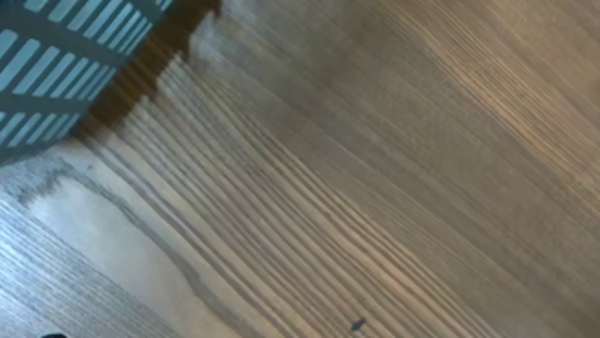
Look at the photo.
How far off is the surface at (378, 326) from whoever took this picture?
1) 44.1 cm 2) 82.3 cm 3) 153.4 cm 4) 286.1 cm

1)

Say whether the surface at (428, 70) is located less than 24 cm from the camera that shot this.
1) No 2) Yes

1)

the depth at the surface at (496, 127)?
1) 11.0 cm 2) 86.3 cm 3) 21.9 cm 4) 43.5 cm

4)

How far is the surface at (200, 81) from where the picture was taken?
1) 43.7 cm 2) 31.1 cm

1)

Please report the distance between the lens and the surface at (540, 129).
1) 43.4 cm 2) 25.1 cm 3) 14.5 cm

1)

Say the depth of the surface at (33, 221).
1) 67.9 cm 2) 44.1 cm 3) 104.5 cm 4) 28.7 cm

2)

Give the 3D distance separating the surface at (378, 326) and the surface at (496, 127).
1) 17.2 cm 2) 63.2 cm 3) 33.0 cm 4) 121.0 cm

1)

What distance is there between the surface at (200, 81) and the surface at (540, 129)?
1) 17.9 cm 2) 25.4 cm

2)

